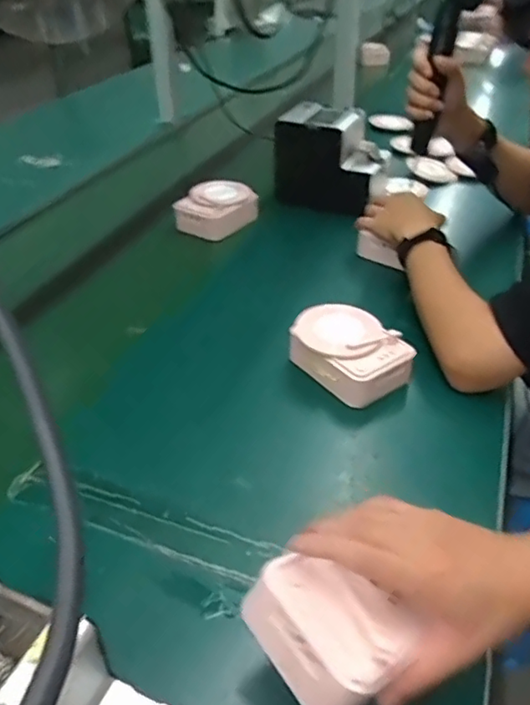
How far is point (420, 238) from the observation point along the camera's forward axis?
2.544 feet

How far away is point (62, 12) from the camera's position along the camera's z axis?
2.278 m

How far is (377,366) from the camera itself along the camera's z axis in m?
0.644

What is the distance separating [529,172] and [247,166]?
1.570 ft

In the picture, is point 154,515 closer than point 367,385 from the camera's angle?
Yes

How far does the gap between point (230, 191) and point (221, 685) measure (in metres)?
0.808

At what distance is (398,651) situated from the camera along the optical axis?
13.40 inches

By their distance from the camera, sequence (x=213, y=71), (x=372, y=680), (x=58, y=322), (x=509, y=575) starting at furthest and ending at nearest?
(x=213, y=71)
(x=58, y=322)
(x=509, y=575)
(x=372, y=680)

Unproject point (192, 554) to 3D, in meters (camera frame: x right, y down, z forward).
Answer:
(-0.063, 0.176, 0.499)

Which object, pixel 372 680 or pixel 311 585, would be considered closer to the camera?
pixel 372 680

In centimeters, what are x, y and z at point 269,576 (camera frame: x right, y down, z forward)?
(0.3, 14.7, 37.1)

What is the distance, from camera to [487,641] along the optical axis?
13.70 inches

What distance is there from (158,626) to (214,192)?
2.464 feet

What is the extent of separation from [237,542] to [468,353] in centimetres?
32.9

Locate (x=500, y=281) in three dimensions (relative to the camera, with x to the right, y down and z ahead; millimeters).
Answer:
(428, -129, 1048)

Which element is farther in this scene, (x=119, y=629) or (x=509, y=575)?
(x=119, y=629)

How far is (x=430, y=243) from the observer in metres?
0.755

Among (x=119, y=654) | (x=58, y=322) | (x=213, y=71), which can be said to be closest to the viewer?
(x=119, y=654)

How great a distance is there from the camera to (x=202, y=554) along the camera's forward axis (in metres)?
0.500

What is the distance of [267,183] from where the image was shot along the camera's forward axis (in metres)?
1.052

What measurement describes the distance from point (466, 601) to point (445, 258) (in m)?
0.486

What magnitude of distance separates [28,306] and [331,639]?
0.736 metres

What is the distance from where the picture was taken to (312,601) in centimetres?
35.9
